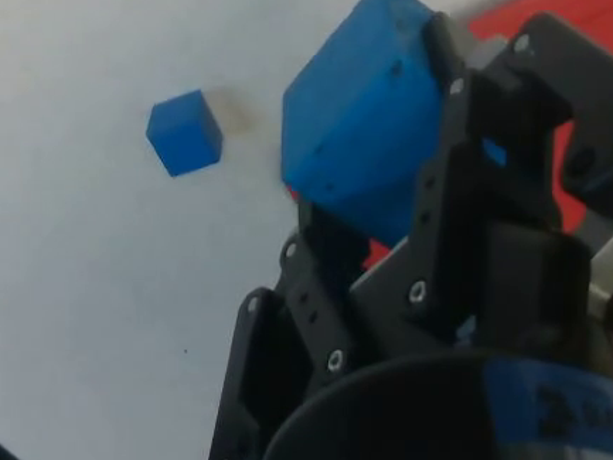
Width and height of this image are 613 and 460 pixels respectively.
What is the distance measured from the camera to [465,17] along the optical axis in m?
0.419

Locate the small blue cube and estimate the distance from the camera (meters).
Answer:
(184, 133), 0.429 meters

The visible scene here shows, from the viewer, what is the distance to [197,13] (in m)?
0.421

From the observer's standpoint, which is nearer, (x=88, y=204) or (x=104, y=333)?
(x=88, y=204)

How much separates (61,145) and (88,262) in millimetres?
84

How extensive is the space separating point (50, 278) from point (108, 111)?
0.430 feet

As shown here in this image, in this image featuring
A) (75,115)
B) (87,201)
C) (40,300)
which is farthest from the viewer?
(40,300)

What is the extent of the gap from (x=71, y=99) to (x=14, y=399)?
0.253m

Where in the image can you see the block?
(361,128)

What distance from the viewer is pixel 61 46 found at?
1.424 ft

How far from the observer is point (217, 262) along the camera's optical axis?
0.518 m

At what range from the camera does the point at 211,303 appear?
1.770ft

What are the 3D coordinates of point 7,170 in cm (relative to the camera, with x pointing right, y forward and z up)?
(-16.9, 48.2, 3.4)

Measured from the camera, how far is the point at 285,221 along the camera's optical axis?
49.8 centimetres

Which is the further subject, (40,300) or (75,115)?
(40,300)

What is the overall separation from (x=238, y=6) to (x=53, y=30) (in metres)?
0.095

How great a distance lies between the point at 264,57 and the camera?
0.435 meters

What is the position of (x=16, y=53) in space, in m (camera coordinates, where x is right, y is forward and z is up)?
(-0.149, 0.438, 0.091)

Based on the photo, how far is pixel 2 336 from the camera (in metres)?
0.563
